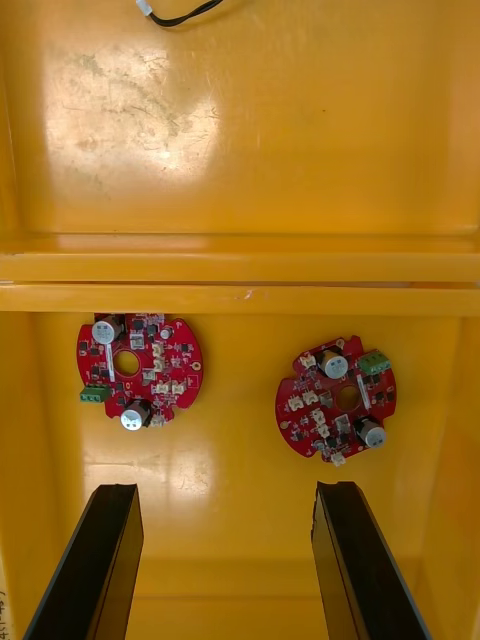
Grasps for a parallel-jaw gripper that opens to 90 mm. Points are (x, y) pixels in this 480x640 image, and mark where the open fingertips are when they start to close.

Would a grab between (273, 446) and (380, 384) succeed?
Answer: No

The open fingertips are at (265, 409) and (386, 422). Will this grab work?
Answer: Yes

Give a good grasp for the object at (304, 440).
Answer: [[268, 411], [391, 412]]

